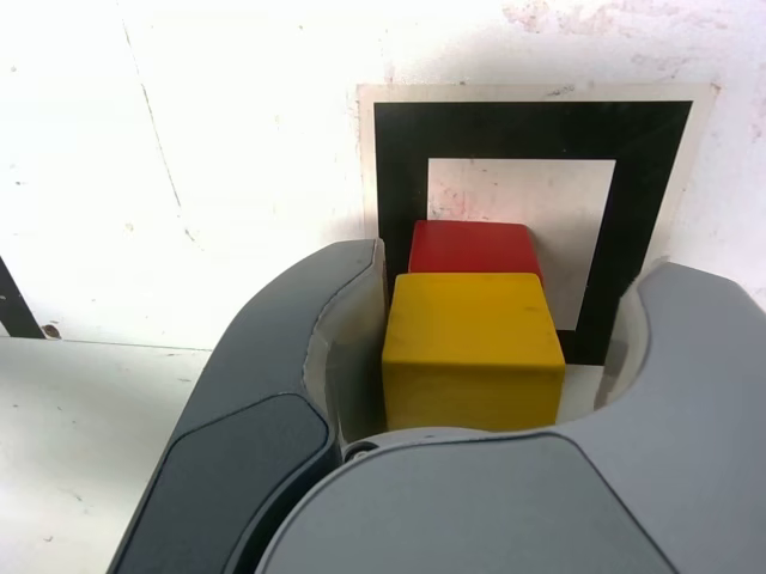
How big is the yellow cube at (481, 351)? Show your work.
Physical size: about 4.0 cm
Edges: (383, 351), (560, 351)
Size in the image = 560 - 383 = 177 px
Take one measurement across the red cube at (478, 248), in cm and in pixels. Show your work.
Physical size: about 4.0 cm
Edges: (413, 243), (534, 253)
Size in the image = sqrt((534 - 413)^2 + (253 - 243)^2) = 121 px
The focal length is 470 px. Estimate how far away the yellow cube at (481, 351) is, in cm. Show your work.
Depth = focal length * physical size / size in the image = 470 * 4.0 / 177 = 10.6 cm
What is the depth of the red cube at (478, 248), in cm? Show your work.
Depth = focal length * physical size / size in the image = 470 * 4.0 / 121 = 15.5 cm
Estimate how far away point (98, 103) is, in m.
0.163
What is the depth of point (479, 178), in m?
0.161
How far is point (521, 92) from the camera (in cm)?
14.5
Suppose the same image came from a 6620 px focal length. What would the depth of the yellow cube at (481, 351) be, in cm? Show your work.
Depth = focal length * physical size / size in the image = 6620 * 4.0 / 177 = 149.6 cm
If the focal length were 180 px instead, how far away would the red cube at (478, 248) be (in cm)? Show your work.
Depth = focal length * physical size / size in the image = 180 * 4.0 / 121 = 6.0 cm
